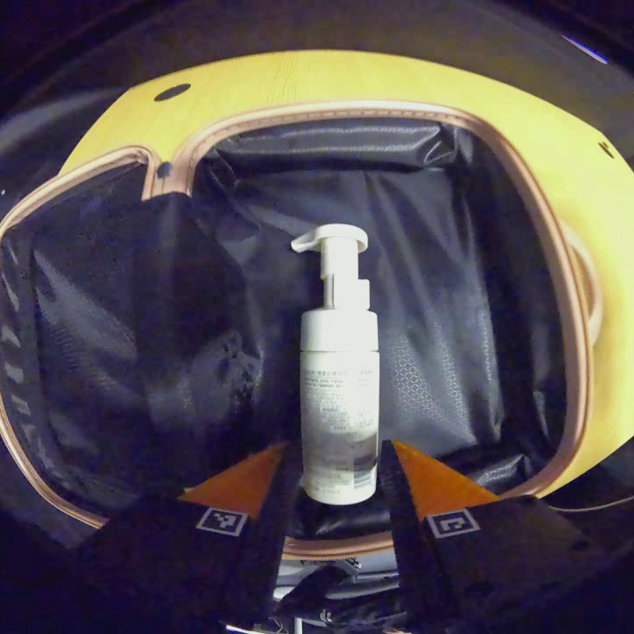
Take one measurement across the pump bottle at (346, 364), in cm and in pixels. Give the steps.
Real span ≈ 3.8 cm
Edges: (300, 366), (380, 363)
Span in the image = sqrt((380 - 300)^2 + (366 - 363)^2) = 80 px
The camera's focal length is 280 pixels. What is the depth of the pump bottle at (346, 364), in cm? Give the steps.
Depth = focal length * real span / span in the image = 280 * 3.8 / 80 = 13.3 cm
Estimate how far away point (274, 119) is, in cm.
13.7
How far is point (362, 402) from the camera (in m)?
0.126
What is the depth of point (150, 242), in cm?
12.2
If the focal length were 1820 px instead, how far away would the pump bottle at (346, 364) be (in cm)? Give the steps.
Depth = focal length * real span / span in the image = 1820 * 3.8 / 80 = 86.5 cm
